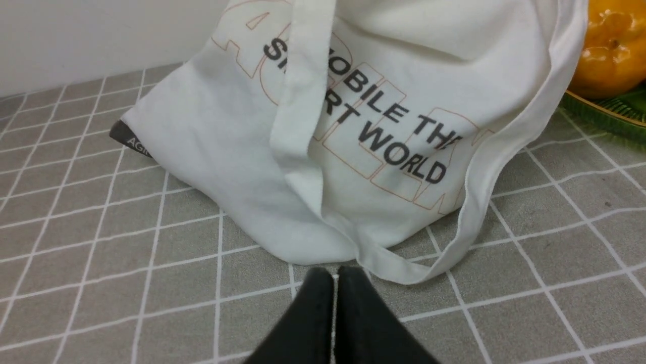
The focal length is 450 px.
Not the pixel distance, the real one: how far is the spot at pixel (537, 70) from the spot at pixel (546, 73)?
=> 0.2 inches.
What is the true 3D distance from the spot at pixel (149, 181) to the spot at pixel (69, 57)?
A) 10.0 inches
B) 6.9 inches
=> A) 10.0 inches
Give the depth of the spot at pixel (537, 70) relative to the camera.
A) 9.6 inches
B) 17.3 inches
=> A) 9.6 inches
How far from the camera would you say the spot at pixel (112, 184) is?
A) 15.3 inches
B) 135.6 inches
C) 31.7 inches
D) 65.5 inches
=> A) 15.3 inches
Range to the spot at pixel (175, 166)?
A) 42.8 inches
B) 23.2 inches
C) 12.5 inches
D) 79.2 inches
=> C) 12.5 inches
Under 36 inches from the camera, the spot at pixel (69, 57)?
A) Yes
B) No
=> A) Yes
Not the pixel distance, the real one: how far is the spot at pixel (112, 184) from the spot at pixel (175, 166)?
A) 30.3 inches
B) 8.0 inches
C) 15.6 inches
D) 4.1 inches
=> D) 4.1 inches
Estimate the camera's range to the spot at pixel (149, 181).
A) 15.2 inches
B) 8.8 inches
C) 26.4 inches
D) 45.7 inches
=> A) 15.2 inches
